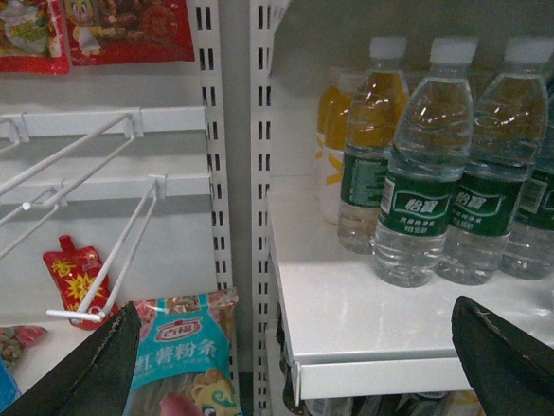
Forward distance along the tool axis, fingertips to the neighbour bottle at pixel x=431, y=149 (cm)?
Around 23.7 cm
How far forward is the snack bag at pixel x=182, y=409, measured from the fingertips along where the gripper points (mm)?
Around 230 mm
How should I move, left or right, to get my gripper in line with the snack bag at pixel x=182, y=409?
Left
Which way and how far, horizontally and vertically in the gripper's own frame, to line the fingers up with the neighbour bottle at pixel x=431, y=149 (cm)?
Right: 13.6 cm, down: 2.7 cm
